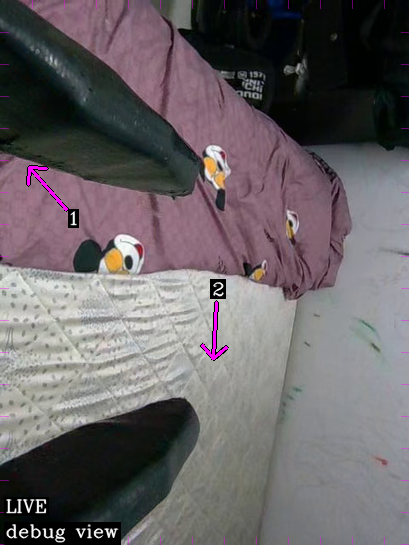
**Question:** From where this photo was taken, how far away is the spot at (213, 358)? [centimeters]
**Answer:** It's 88.2 cm away.

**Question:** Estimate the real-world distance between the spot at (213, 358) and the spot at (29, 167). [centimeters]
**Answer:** Around 62.1 cm.

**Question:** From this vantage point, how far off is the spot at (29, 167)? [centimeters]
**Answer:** Close to 41.6 cm.

